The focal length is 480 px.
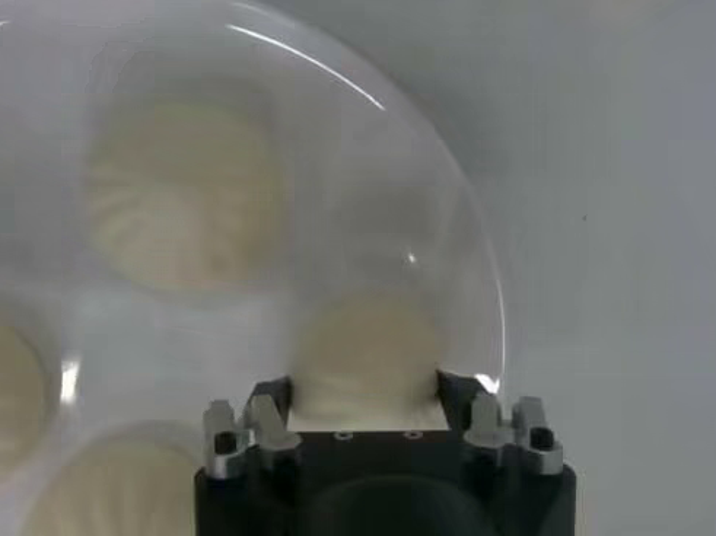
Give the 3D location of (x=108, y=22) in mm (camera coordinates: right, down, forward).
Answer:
(-119, -117, 226)

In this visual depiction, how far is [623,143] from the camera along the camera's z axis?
28.4cm

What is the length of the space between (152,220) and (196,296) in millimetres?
43

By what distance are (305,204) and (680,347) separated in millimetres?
255

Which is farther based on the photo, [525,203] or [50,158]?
[525,203]

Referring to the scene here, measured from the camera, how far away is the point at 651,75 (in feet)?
0.94

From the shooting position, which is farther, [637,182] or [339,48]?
[637,182]

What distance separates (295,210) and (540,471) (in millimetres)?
163

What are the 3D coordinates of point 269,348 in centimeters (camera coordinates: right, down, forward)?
(-4.7, 4.2, 25.0)

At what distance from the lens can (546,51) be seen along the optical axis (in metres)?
0.27

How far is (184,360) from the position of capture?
0.798ft

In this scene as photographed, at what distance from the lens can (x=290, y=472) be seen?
0.475ft

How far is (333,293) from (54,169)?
14.9cm

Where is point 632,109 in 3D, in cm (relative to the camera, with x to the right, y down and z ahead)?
(16.0, -9.2, 28.5)

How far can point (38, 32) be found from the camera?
0.22m

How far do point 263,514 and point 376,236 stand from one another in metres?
0.15

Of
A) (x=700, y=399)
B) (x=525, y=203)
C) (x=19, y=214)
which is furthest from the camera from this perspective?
(x=700, y=399)

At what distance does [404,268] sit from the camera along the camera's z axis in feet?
0.85

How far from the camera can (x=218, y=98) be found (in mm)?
235

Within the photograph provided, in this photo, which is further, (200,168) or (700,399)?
(700,399)

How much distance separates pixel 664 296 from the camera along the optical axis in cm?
30.2

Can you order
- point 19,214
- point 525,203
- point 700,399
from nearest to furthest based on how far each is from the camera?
point 19,214 < point 525,203 < point 700,399

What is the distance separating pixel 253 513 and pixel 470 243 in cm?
18.4
